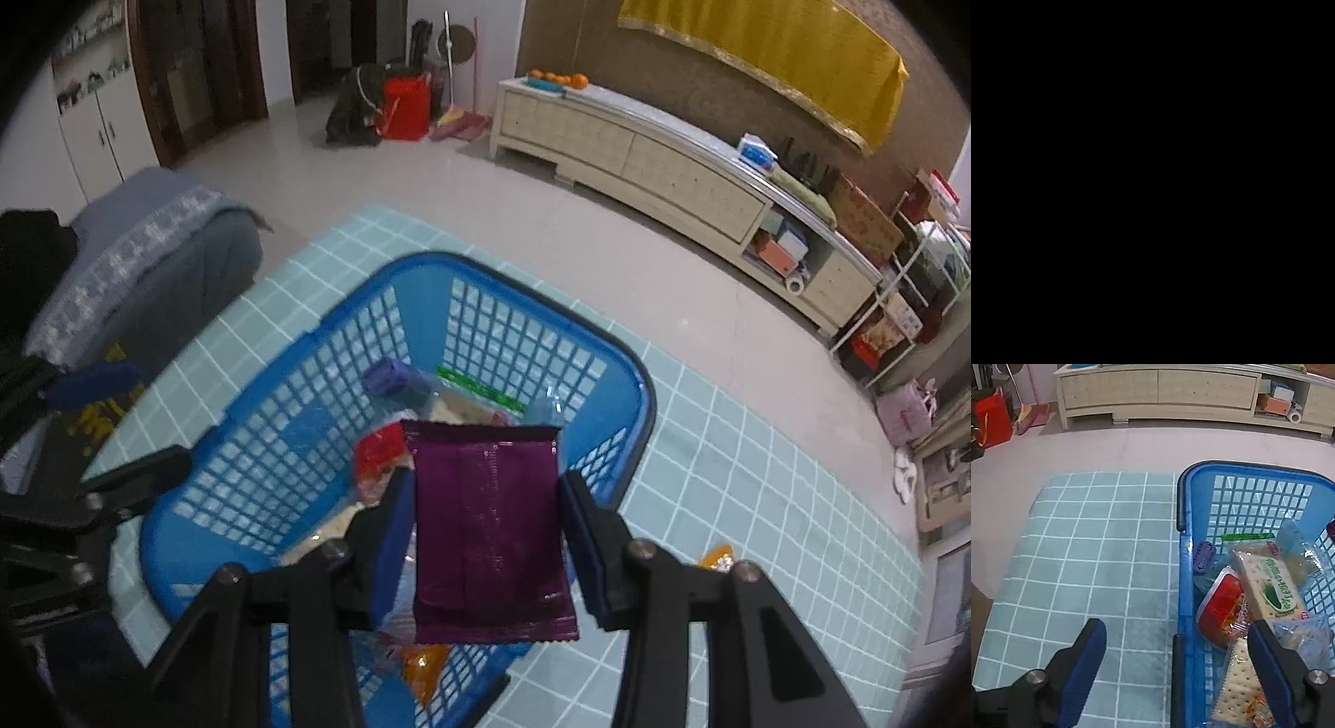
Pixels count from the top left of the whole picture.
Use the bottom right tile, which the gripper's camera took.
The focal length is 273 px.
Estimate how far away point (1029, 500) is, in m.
1.061
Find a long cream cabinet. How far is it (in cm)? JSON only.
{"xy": [1193, 387], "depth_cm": 127.5}
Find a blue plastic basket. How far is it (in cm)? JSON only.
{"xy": [1260, 485], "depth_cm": 26.6}
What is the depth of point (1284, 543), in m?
0.282
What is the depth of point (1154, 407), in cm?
136.8
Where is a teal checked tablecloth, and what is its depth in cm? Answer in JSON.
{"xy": [1100, 538], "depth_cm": 35.6}
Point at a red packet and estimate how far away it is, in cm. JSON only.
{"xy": [1222, 604], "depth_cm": 25.5}
